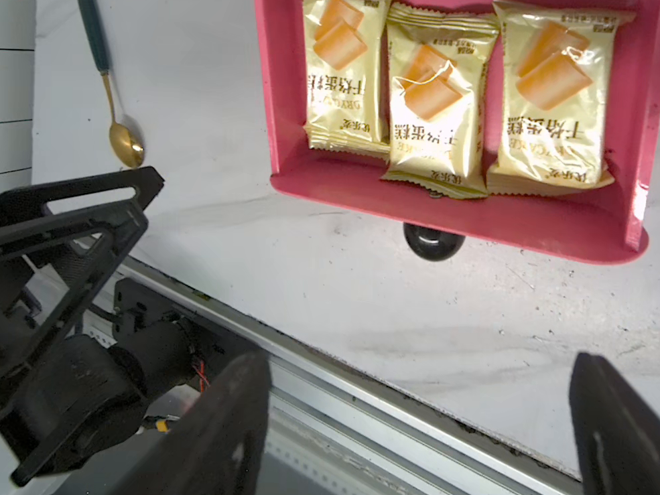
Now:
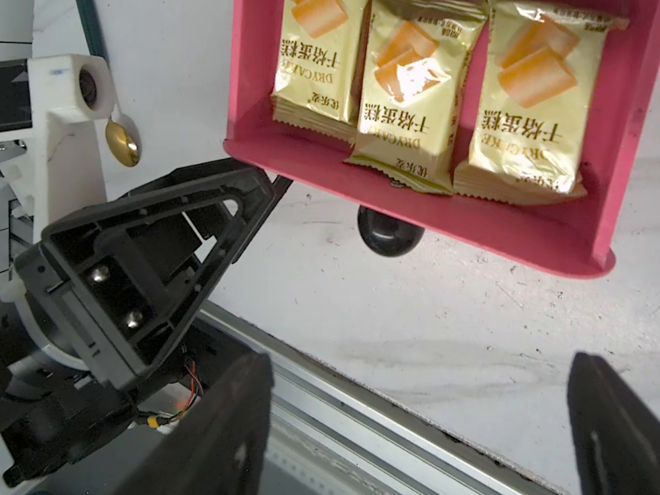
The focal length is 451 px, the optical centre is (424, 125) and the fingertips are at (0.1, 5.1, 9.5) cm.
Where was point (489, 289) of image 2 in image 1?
[499, 272]
